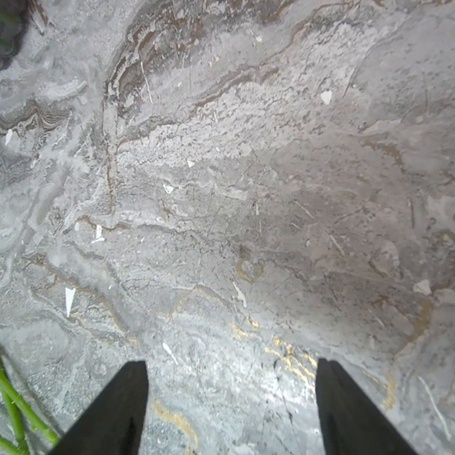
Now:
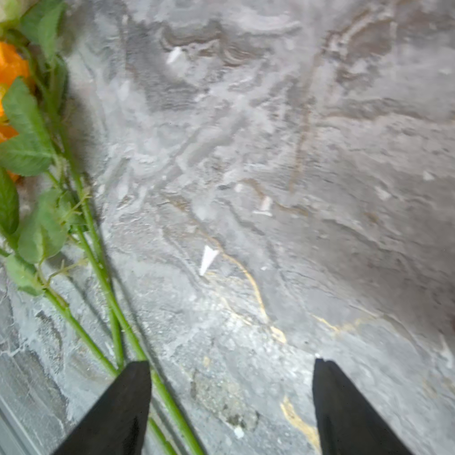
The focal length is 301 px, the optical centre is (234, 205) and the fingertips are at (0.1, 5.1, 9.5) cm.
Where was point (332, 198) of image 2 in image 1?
[139, 206]
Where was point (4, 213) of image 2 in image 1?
out of view
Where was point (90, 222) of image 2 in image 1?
out of view
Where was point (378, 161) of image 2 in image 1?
[159, 165]
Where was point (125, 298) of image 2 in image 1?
[15, 370]
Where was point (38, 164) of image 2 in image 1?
out of view
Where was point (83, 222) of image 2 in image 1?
out of view
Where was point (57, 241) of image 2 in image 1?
out of view
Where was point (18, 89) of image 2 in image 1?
out of view
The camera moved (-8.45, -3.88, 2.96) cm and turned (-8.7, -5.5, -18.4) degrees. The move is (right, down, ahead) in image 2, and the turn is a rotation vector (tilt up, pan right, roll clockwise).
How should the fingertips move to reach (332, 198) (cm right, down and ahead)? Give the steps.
Match in image 1: (139, 206)
Lens distortion: small
Without the rotation = (139, 206) rotated by (8.7, 5.5, 18.4) degrees = (180, 136)
Shift in x = 180 - 332 = -152 px
Pixels from centre = 180 - 234 = -54 px
Depth = (focal length * move right - pixels from centre * move ahead) / shift = (301 * (-8.45) - (-54) * 2.96) / (-152) = (-2543.45 - (-159.84)) / (-152) = -2383.61 / (-152) = 15.7 cm
Right of the camera = (x - centre x) * depth / focal length = (332 - 234) * 15.7 / 301 = 5.1 cm
Down from the camera = (y - centre y) * depth / focal length = (198 - 205) * 15.7 / 301 = -0.4 cm
Offset = (right, down, depth) - fingertips = (5.1, -0.4, 15.7) - (0.1, 5.1, 9.5) = (5.0, -5.5, 6.2) cm
Between the fingers? no
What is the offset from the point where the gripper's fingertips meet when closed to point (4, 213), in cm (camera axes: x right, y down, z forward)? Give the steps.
Match in image 1: out of view, so can't triangulate
Depth by eye ~ 25.9 cm
Right of the camera = (x - centre x) * depth / focal length = (4 - 234) * 25.9 / 301 = -19.8 cm
Down from the camera = (y - centre y) * depth / focal length = (213 - 205) * 25.9 / 301 = 0.7 cm
Offset = (right, down, depth) - fingertips = (-19.8, 0.7, 25.9) - (0.1, 5.1, 9.5) = (-19.9, -4.4, 16.4) cm
Between the fingers? no
